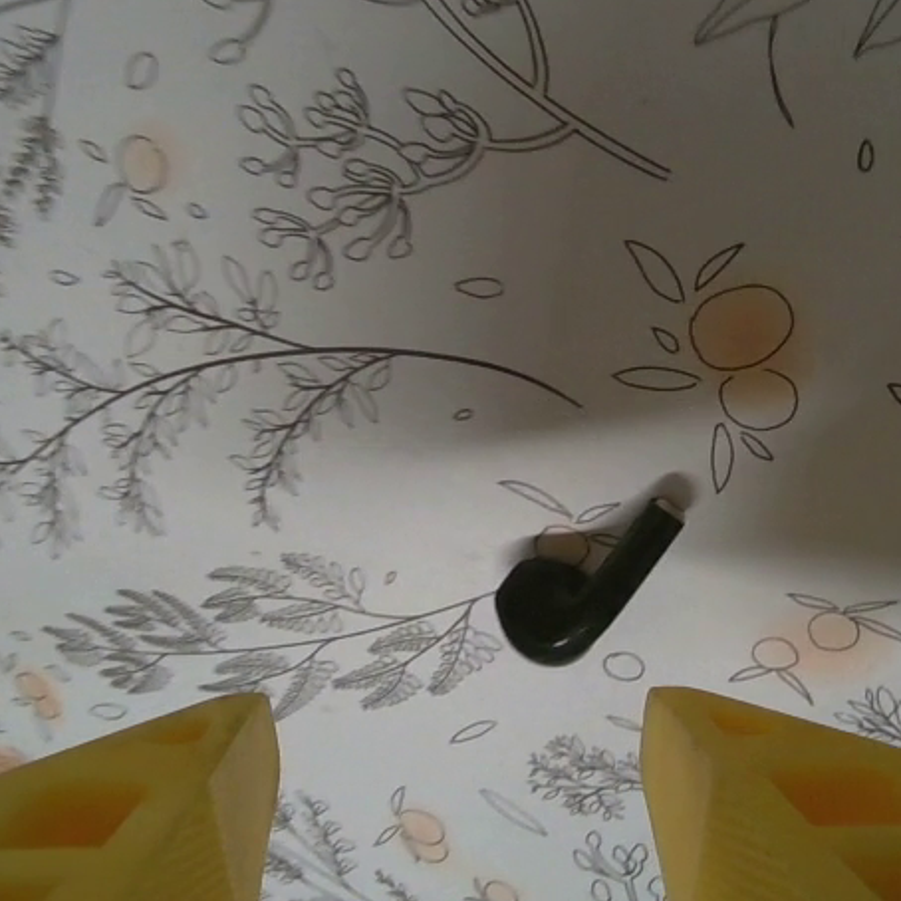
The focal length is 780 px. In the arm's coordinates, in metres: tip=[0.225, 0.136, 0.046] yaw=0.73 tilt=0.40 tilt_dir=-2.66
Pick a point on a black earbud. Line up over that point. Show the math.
Black earbud: pixel (584, 586)
Going straight down, the gripper lands at: (528, 602)
Gap right in the image ≈ 0.008 m
Gap up in the image ≈ 0.003 m
Image right, in the arm's axes = (cos(yaw), sin(yaw)) = (cos(0.73), sin(0.73)) = (0.745, 0.667)
Image up, in the arm's axes = (-sin(yaw), cos(yaw)) = (-0.667, 0.745)
Move = gap right × image right + gap up × image up = 0.008 × (0.745, 0.667) + 0.003 × (-0.667, 0.745) = (0.004, 0.008) m
New position = tip + move = (0.225, 0.136) + (0.004, 0.008) = (0.229, 0.144) m
Length of the move = √(0.004² + 0.008²) = 0.009 m
Already lined up (within 0.02 m)? 0.009 < 0.02, so yes
